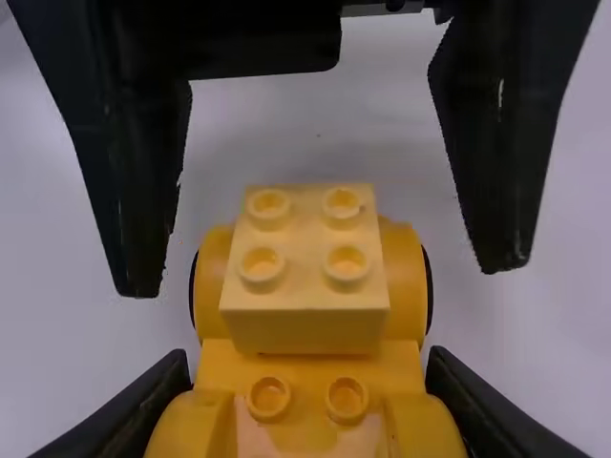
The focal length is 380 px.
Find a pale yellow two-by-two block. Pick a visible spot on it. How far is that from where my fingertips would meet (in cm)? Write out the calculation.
Where the fingertips would meet: pixel (309, 370), depth ≈ 9.5 cm
Pale yellow two-by-two block: pixel (304, 323), depth ≈ 7.0 cm
Ahead = object depth - fingertip depth = 7.0 - 9.5 = -2.5 cm
Right of the fingertips ≈ -0.1 cm
Down from the fingertips ≈ -1.8 cm
Straight-line distance = √(ahead² + right² + down²) = √((-2.5)² + (-0.1)² + (-1.8)²) = 3.1 cm
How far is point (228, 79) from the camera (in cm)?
21.9
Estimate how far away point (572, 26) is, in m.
0.069
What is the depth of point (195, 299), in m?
0.086
